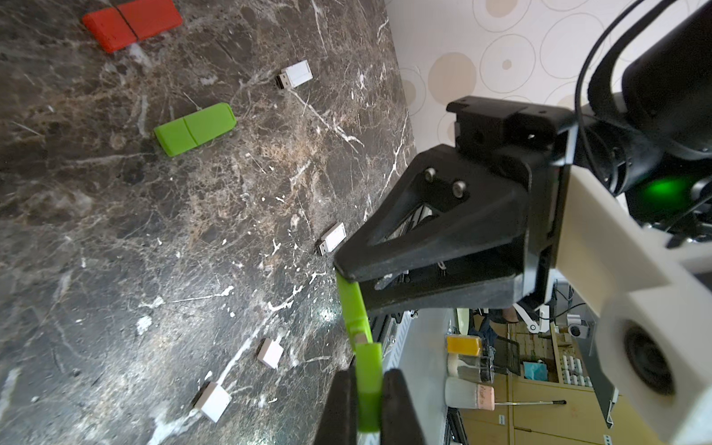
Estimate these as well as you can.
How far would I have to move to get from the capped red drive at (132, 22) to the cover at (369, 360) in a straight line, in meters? 0.211 m
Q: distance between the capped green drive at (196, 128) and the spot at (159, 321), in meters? 0.116 m
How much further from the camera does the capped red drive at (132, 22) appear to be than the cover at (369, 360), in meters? 0.077 m
